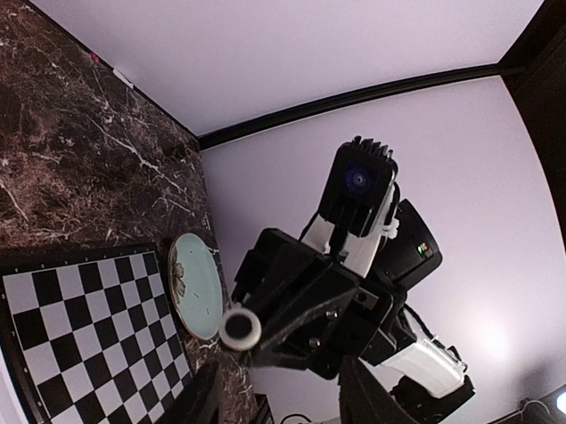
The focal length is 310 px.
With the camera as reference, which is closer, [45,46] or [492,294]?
[45,46]

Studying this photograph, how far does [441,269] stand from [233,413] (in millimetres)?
591

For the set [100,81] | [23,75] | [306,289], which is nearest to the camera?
[306,289]

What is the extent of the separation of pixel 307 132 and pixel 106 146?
0.56 meters

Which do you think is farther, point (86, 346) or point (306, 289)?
point (86, 346)

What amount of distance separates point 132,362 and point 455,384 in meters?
0.42

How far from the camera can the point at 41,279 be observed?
0.21m

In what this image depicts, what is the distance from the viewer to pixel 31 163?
0.24 m

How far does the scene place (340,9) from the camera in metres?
0.47

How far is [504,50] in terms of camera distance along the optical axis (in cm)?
65.2

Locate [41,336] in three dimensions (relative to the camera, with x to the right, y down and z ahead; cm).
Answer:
(-21.1, 10.9, 19.3)

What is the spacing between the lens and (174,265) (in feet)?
1.58

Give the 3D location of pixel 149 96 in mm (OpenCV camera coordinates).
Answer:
(-284, -247, 579)

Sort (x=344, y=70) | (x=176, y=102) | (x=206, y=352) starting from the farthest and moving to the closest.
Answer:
(x=344, y=70) > (x=176, y=102) > (x=206, y=352)

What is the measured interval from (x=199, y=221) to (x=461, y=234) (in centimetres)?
64.8

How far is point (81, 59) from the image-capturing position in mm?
344

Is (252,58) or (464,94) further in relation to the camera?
(464,94)

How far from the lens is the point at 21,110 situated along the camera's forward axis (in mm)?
233

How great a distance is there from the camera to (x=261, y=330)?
12.1 cm

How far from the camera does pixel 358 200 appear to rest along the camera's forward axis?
0.17 m

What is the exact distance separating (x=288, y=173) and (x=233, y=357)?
19.03 inches

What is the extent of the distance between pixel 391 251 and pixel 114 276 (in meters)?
0.30

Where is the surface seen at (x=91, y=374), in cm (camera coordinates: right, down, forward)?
(-19.0, 16.2, 23.3)
